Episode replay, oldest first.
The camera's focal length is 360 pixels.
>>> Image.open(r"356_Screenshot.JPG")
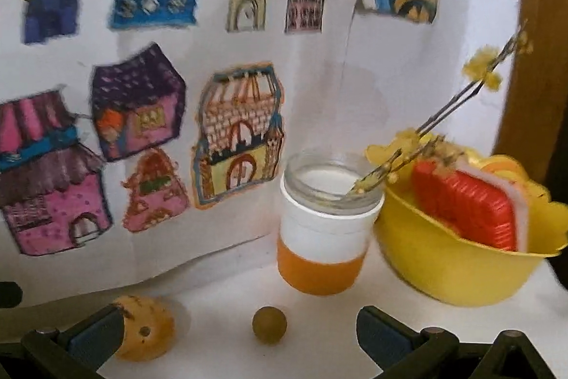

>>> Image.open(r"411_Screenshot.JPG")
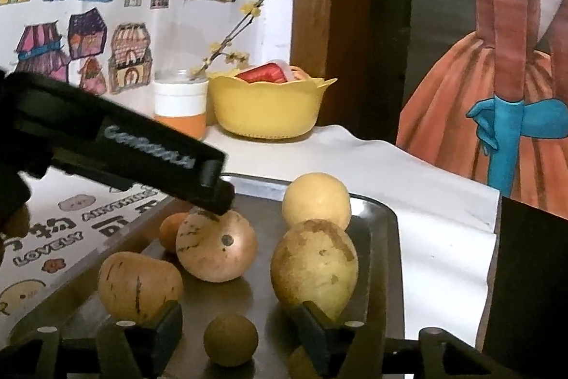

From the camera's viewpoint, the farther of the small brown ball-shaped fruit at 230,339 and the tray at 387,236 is the tray.
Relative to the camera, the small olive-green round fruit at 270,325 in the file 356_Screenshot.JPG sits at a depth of 26 cm.
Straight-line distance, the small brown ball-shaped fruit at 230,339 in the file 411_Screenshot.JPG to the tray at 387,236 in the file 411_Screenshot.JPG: 17 cm.
